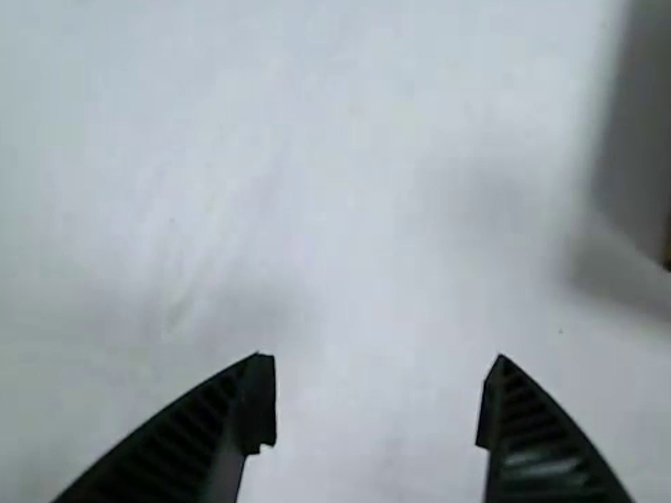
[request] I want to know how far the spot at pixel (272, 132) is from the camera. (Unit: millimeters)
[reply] 211 mm, roughly.
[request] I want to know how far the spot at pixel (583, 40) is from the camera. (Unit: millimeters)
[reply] 249 mm, roughly.
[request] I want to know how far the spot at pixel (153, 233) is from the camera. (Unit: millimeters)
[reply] 189 mm, roughly.
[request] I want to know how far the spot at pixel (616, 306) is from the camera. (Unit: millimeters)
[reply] 203 mm, roughly.
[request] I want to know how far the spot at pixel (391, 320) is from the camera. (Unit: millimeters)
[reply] 189 mm, roughly.
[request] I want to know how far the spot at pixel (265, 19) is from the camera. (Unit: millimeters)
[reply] 230 mm, roughly.
